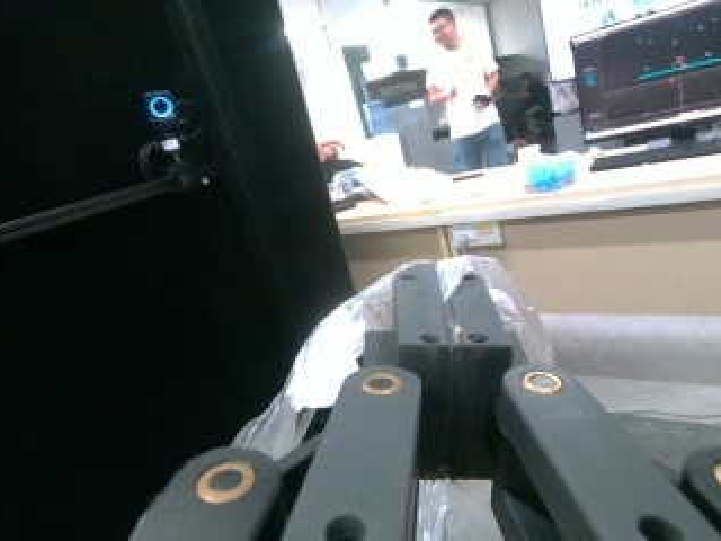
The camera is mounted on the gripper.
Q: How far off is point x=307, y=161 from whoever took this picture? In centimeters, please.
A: It's 140.1 centimeters away.
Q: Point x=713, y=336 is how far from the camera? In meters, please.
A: It's about 1.767 meters away.
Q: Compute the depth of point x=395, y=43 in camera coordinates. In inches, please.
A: It's roughly 188.9 inches from the lens.
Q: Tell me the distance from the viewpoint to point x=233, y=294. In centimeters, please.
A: I'd estimate 154.8 centimeters.
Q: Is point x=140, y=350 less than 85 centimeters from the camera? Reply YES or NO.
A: NO
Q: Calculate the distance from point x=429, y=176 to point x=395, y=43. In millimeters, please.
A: approx 3312 millimeters
